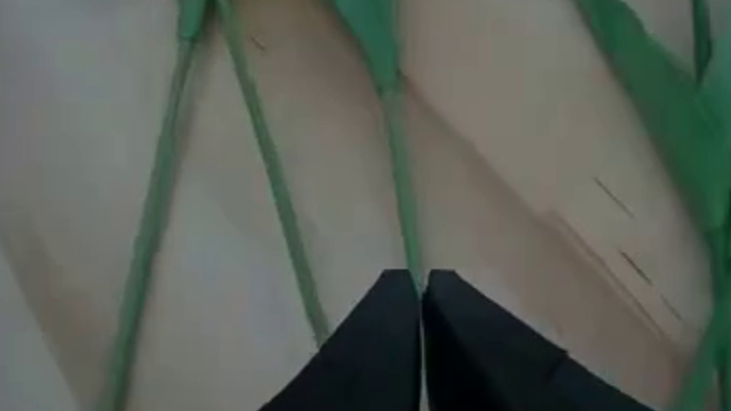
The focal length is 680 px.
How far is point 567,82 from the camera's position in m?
0.213

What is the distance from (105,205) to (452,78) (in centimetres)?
11.9

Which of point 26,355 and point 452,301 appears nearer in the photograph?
point 452,301

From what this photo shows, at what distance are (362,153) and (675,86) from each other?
0.314ft

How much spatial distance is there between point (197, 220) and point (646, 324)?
0.437ft

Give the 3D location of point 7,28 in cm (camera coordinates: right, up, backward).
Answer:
(-13.7, 6.8, -25.1)

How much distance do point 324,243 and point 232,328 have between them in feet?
0.119

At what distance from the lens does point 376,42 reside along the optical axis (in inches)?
8.70

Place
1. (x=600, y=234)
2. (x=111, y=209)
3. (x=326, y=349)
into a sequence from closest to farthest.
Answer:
1. (x=326, y=349)
2. (x=600, y=234)
3. (x=111, y=209)

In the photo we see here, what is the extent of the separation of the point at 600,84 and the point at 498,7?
44mm

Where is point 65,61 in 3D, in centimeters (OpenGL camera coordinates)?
(-10.9, 5.2, -24.1)

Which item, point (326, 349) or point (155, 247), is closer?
point (326, 349)

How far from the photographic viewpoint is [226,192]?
21.2 centimetres

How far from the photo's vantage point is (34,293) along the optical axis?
0.207m

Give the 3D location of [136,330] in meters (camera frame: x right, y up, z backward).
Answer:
(-0.067, -0.037, -0.198)

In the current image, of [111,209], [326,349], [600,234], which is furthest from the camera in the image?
[111,209]

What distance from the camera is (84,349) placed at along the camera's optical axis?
19.8 cm

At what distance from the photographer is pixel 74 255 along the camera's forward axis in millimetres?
210

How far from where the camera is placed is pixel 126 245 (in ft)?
0.687

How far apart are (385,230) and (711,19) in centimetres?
12.6

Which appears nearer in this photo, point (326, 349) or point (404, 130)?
point (326, 349)

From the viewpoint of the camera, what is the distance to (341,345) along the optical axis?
0.076 m

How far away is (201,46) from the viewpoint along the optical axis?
23.6cm
